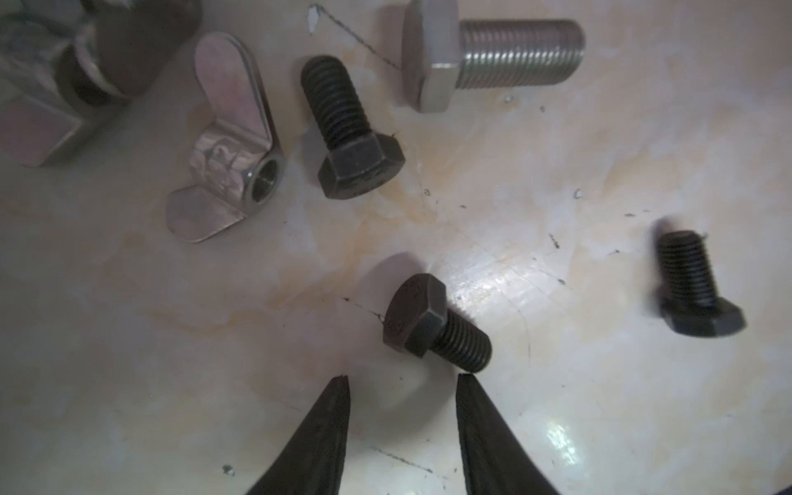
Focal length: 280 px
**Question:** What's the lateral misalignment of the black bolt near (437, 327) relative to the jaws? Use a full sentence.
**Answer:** The TCP must translate sideways to align with the black bolt near (437, 327), by 1.1 cm to the right.

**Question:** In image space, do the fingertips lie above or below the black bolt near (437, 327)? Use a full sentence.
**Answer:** In the 2D image, the fingertips are below the black bolt near (437, 327).

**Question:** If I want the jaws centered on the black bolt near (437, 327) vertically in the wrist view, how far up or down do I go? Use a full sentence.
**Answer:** From the hand camera's perspective, the black bolt near (437, 327) is offset from the gripper centerline by 3.4 cm up.

